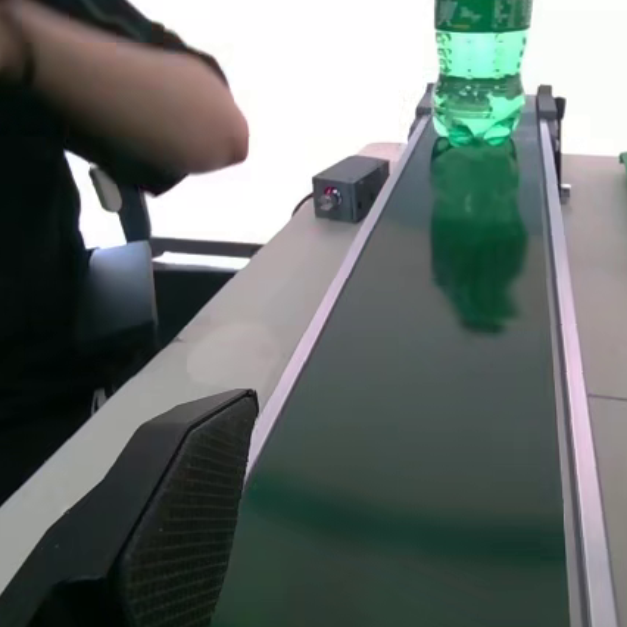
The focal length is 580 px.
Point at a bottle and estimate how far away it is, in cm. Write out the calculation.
Location: (482, 31)
Opposite edges: (440, 69), (519, 71)
Size in pixels = sqrt((519 - 440)^2 + (71 - 69)^2) = 79 px
Real size ≈ 5.1 cm
Distance from the camera = focal length * real size / size in pixels = 580 * 5.1 / 79 = 37.4 cm
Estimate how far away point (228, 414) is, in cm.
8.9
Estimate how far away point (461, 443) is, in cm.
16.0
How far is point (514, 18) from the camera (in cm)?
34.7
